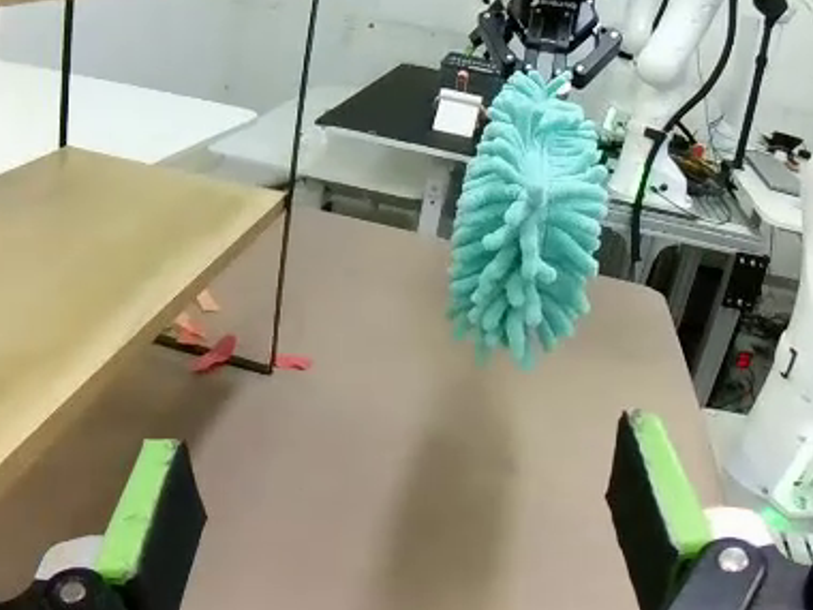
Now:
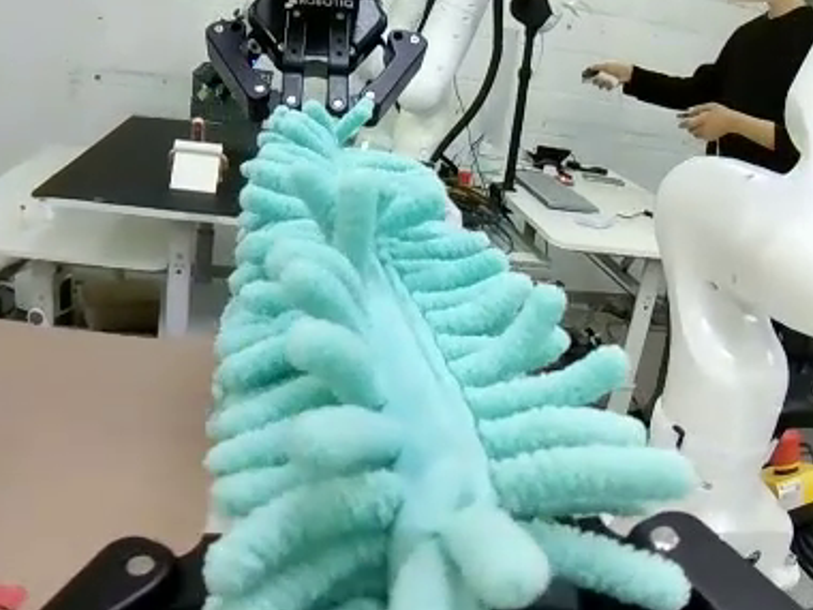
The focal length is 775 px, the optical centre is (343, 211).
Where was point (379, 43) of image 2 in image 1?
[591, 34]
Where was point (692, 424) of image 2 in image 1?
[803, 348]
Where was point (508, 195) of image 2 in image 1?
[735, 173]
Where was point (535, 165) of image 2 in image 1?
[768, 149]
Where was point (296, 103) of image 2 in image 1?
[528, 69]
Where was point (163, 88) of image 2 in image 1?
[431, 40]
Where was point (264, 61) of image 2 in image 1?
[515, 39]
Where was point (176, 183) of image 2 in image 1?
[439, 125]
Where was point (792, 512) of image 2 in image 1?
out of view
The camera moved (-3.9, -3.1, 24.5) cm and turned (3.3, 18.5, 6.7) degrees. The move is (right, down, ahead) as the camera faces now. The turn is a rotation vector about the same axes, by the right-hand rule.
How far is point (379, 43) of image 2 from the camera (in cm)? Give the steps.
Match in image 1: (591, 34)
Lens distortion: too large to triangulate
Depth by eye ≈ 45.7 cm
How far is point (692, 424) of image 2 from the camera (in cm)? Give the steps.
Match in image 1: (803, 348)
Lens distortion: too large to triangulate
Depth by eye ≈ 59.6 cm
